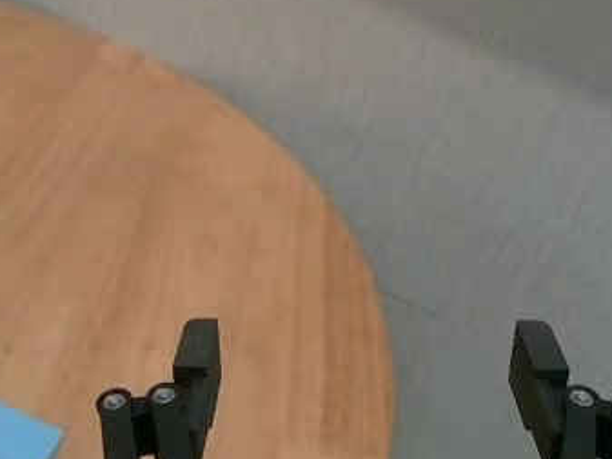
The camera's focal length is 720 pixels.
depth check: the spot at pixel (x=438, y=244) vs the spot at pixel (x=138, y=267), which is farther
The spot at pixel (x=438, y=244) sits farther back.

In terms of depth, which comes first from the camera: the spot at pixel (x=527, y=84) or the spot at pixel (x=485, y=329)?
It's the spot at pixel (x=527, y=84).

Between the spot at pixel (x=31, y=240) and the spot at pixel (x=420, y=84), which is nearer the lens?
The closer one is the spot at pixel (x=31, y=240).

